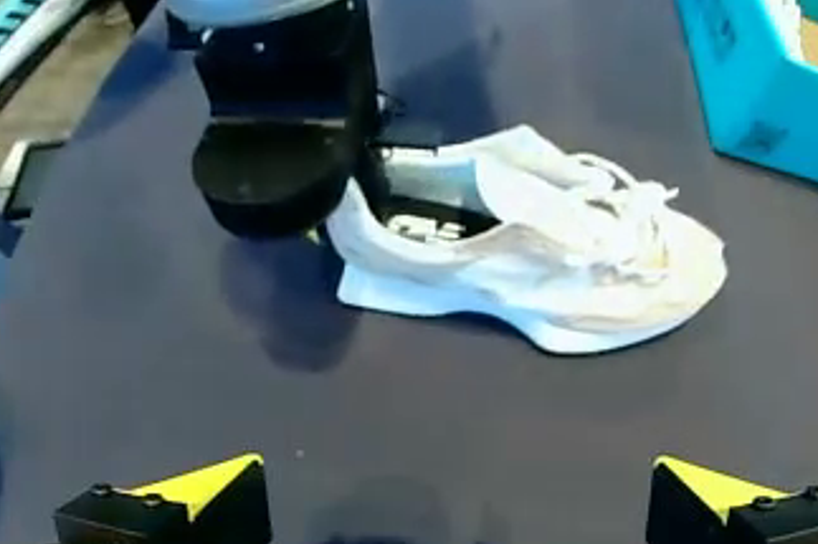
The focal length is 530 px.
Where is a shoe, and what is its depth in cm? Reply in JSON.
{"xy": [530, 234], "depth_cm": 30.4}
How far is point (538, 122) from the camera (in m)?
0.474
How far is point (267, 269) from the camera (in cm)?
38.5
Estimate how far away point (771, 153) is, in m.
0.469
